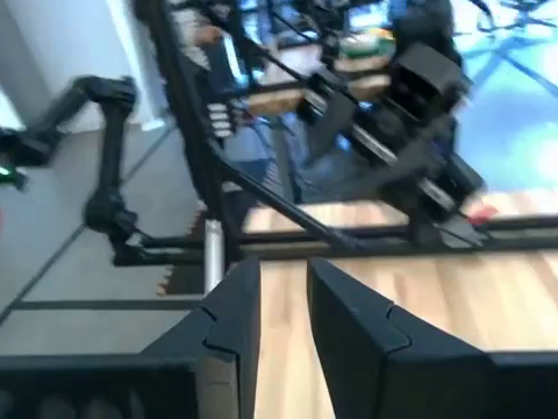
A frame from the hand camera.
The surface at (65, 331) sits 6.0 ft from the camera.
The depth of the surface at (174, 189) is 9.5 ft.
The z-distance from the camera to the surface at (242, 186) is 2.1 ft.
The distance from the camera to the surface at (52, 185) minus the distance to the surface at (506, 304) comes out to 9.5 ft.
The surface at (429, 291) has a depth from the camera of 2.0 ft.
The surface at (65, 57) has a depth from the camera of 12.9 ft.
